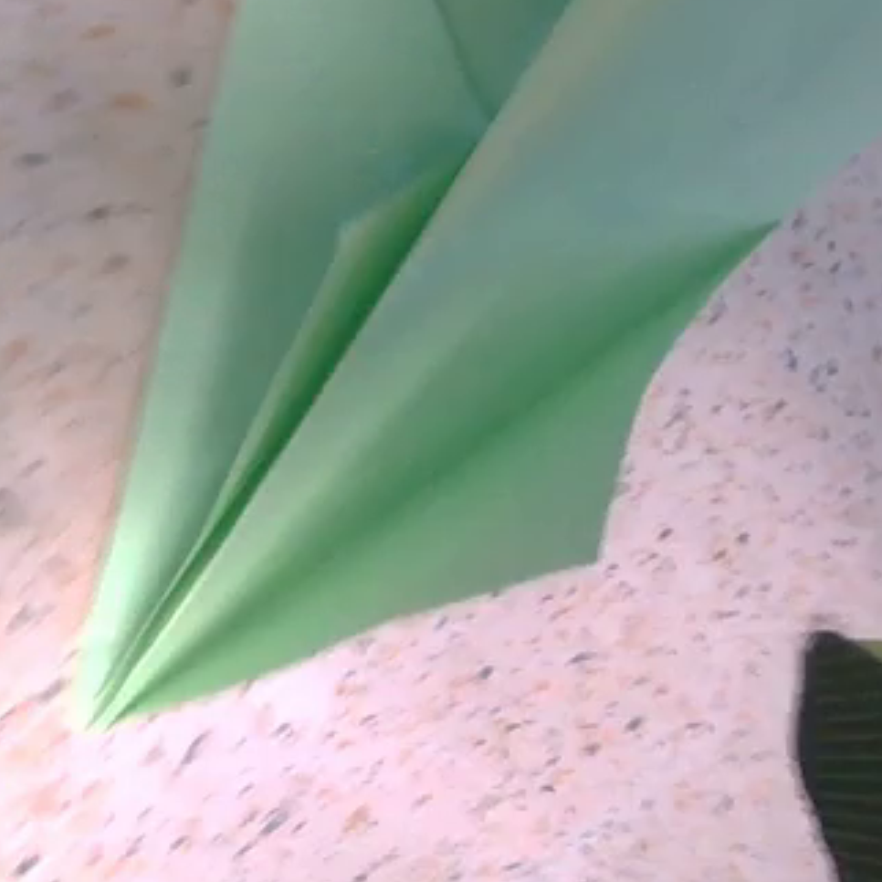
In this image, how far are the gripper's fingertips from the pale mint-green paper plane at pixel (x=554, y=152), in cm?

7.6 cm.

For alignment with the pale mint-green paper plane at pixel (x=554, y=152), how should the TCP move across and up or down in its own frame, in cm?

2.6 cm to the right and 2.7 cm up.

